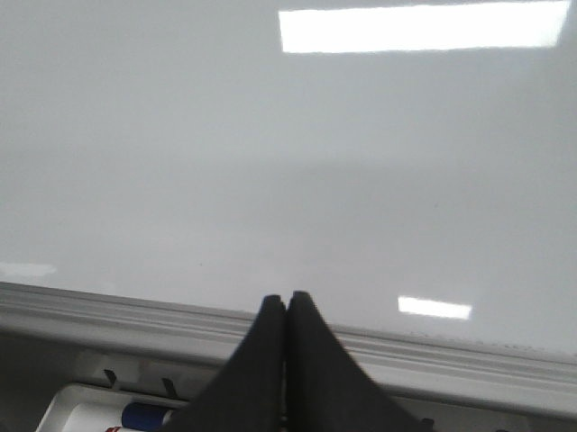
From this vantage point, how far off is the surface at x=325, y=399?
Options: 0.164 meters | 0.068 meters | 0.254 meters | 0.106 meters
0.068 meters
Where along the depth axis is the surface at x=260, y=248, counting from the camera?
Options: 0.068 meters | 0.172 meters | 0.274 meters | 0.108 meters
0.172 meters
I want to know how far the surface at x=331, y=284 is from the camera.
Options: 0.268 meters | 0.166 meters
0.166 meters
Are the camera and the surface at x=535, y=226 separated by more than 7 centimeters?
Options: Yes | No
Yes
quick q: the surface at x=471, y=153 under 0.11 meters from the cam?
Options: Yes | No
No
